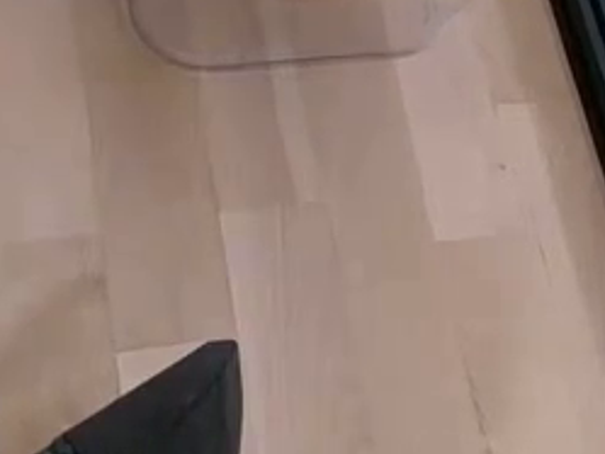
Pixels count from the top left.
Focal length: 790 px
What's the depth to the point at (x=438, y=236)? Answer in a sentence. It's roughly 35.4 cm from the lens.
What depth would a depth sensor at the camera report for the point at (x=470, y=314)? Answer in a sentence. Its depth is about 34.4 cm.
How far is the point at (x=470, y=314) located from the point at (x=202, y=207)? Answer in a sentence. I get 12.5 cm.
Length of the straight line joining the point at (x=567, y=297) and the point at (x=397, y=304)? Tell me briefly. Best guess: 8.6 cm.
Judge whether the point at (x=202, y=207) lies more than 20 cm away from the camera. yes
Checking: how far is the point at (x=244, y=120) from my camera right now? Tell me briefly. About 34.8 cm from the camera.
